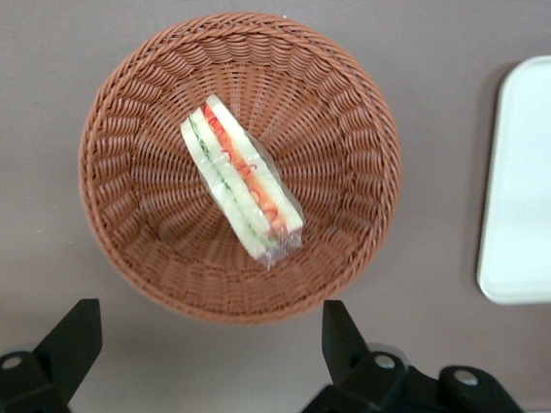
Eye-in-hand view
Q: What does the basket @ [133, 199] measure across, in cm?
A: 28.8 centimetres.
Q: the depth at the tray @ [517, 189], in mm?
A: 401 millimetres.
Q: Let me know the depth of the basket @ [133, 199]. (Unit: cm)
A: 38.9 centimetres.
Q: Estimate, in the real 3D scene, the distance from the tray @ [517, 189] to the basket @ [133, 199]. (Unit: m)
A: 0.408 metres.
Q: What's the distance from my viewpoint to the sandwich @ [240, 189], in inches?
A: 11.5 inches.
